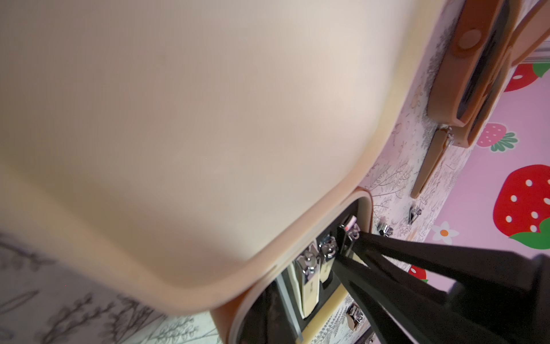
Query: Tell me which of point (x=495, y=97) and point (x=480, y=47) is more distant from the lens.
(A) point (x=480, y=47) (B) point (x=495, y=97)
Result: (B) point (x=495, y=97)
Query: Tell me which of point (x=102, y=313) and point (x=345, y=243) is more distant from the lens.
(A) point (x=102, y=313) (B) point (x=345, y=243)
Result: (B) point (x=345, y=243)
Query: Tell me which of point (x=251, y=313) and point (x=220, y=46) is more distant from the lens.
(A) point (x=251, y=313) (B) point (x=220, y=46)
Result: (A) point (x=251, y=313)
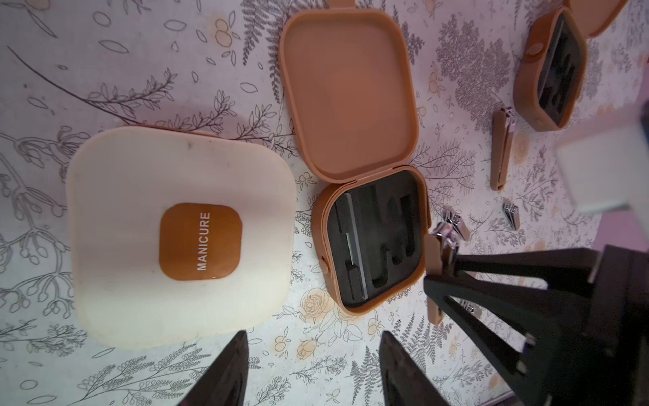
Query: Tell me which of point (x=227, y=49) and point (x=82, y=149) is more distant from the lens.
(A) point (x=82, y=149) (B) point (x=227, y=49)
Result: (B) point (x=227, y=49)
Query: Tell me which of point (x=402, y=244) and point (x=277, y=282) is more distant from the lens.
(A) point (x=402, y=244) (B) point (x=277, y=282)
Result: (A) point (x=402, y=244)
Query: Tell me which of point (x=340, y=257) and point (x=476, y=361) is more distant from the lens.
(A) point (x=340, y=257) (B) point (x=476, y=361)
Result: (B) point (x=476, y=361)
